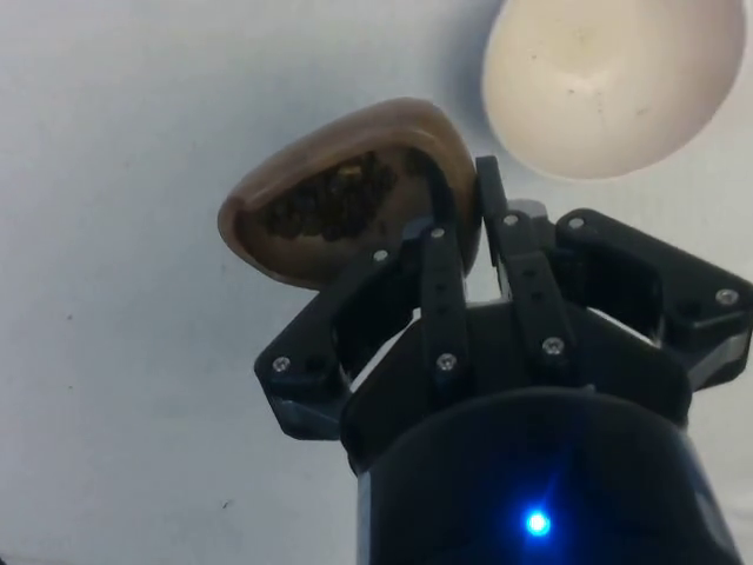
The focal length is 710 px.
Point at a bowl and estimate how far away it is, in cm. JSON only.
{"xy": [601, 81], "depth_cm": 37.6}
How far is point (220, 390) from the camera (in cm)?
53.8
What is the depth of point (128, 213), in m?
0.449
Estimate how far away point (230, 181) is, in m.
0.431
